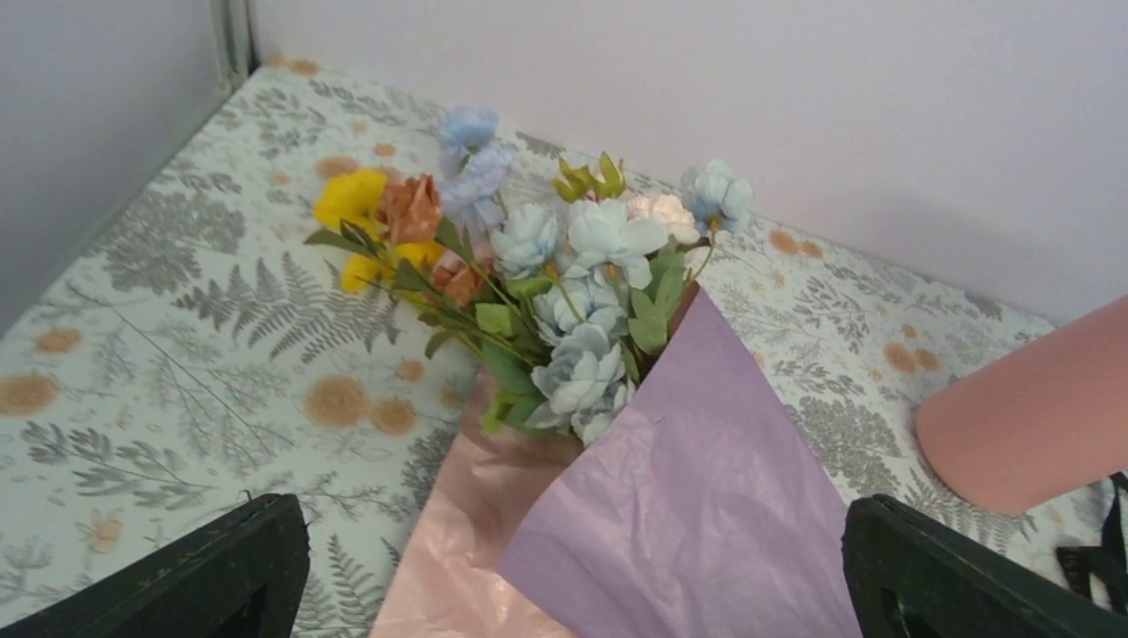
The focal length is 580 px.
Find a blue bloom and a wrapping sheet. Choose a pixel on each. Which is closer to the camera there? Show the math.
Blue bloom: pixel (714, 193), depth: about 43.1 cm
Wrapping sheet: pixel (675, 541), depth: about 35.4 cm
Compare the depths: 35.4 < 43.1
Answer: wrapping sheet
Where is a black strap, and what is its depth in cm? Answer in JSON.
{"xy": [1087, 564], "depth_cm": 50.4}
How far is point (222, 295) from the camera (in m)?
0.419
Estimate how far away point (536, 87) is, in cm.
60.8
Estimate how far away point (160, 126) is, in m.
0.500
